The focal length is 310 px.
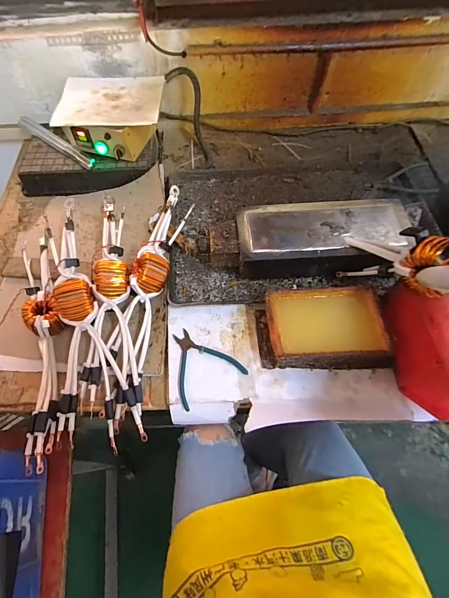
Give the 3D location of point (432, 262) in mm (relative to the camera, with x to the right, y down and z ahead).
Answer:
(297, -51, 473)

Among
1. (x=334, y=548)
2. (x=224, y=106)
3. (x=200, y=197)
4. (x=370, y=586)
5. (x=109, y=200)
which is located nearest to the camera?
(x=370, y=586)

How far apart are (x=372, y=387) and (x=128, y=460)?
0.93m

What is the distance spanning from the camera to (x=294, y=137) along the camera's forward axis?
0.95 m

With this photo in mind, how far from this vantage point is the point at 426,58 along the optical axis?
883mm

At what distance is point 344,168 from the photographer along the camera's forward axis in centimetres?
85.8

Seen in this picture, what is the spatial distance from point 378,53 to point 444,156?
343 mm

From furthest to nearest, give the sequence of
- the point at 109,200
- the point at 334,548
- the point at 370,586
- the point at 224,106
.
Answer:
the point at 224,106
the point at 109,200
the point at 334,548
the point at 370,586

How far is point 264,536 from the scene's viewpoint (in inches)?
18.66

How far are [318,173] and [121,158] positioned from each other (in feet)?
1.67

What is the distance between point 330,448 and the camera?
23.35 inches

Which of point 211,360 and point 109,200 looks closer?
point 211,360

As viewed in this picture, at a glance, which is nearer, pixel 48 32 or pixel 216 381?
pixel 216 381

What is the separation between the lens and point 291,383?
1.846 feet

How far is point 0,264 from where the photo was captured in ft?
2.29

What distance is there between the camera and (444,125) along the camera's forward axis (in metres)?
1.01

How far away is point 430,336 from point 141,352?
1.600 feet

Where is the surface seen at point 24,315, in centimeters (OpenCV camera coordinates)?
(-38.9, 3.2, 57.0)

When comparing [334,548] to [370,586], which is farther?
[334,548]

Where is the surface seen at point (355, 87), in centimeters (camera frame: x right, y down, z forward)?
(36.7, -59.9, 91.9)

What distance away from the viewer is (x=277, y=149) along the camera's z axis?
0.92m

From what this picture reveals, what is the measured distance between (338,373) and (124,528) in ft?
3.15

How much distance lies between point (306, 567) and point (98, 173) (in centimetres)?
89.5
